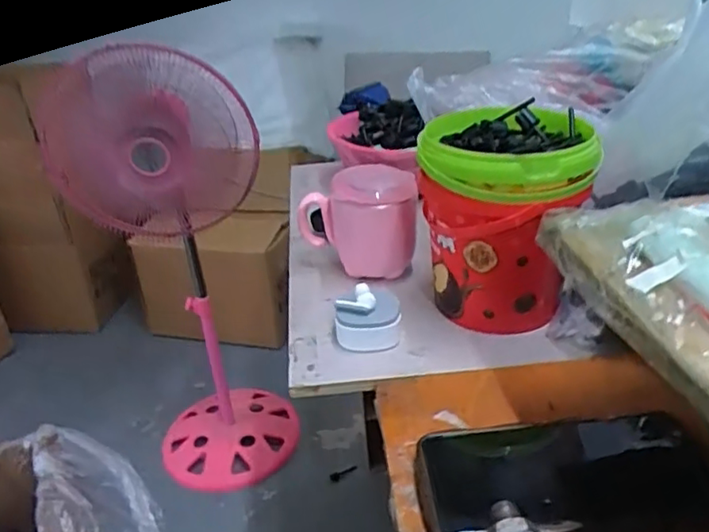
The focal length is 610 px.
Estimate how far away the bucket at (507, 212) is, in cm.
49.8
